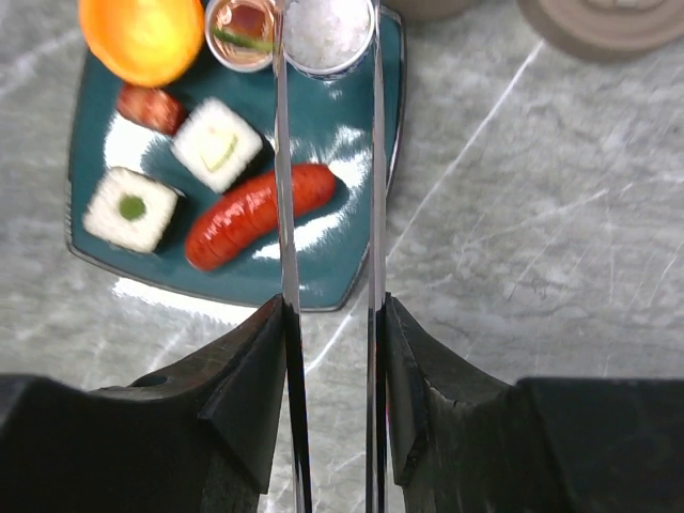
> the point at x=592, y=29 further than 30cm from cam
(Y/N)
N.
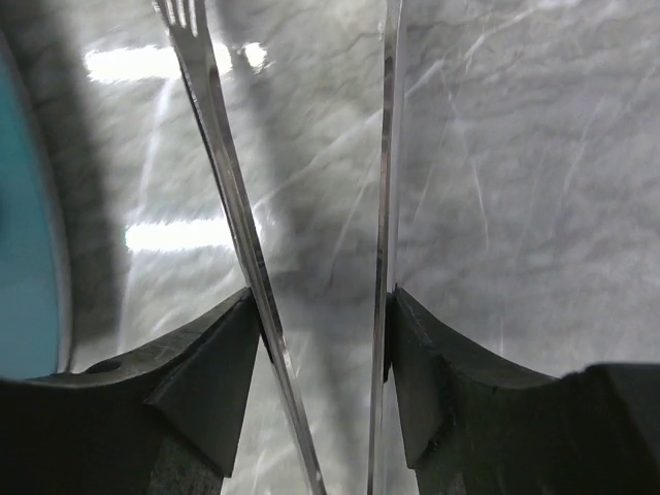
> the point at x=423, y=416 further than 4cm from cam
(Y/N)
Y.
